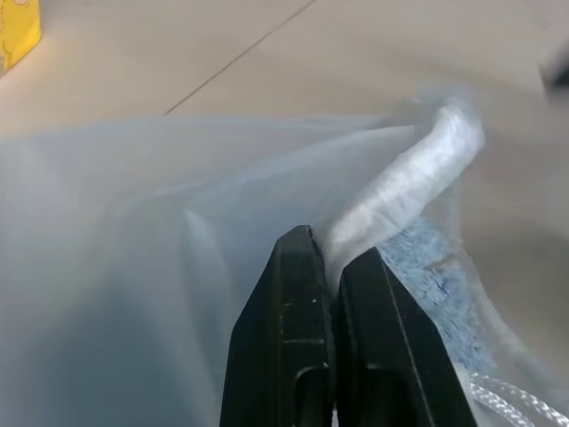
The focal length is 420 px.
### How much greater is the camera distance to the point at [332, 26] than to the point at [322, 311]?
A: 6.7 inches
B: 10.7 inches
B

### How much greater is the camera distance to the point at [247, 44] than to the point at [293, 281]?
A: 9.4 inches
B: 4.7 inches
A

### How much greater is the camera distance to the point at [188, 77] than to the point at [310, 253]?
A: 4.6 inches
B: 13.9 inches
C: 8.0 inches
C

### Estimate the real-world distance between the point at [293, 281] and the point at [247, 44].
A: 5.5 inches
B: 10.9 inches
B

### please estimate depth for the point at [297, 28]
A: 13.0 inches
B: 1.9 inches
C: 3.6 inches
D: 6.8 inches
A

